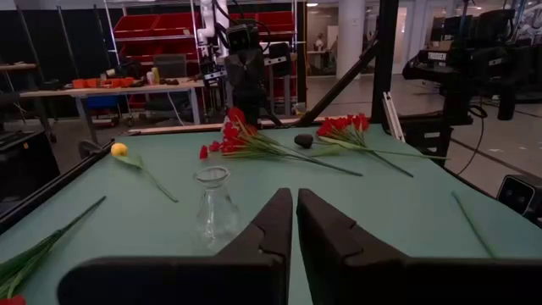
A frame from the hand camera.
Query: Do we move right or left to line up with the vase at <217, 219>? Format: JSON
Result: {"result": "left"}
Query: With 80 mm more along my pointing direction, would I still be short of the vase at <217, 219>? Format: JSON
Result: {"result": true}
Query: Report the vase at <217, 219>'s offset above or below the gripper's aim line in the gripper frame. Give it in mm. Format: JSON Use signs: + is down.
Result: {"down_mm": 132}
